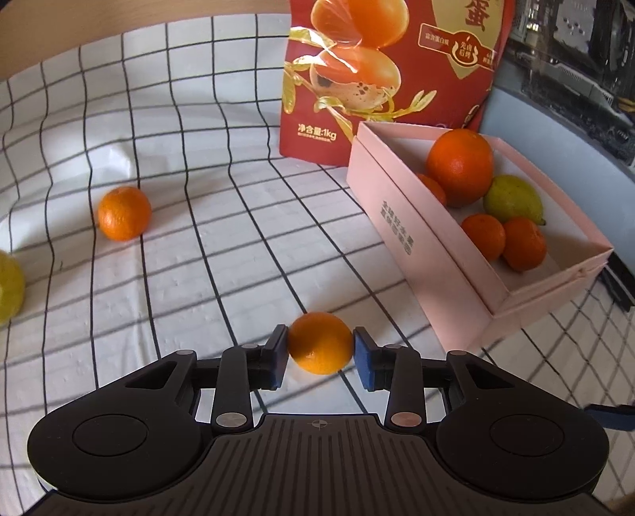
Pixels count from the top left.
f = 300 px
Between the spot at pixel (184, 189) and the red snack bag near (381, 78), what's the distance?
209 millimetres
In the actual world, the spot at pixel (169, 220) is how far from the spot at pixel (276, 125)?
155 millimetres
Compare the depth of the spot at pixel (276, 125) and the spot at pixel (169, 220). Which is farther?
The spot at pixel (276, 125)
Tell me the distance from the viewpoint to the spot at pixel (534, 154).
284 millimetres
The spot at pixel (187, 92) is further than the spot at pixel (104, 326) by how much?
97 millimetres
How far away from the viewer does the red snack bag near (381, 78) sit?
233 millimetres
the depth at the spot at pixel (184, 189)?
249 millimetres
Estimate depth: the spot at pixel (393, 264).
218 millimetres
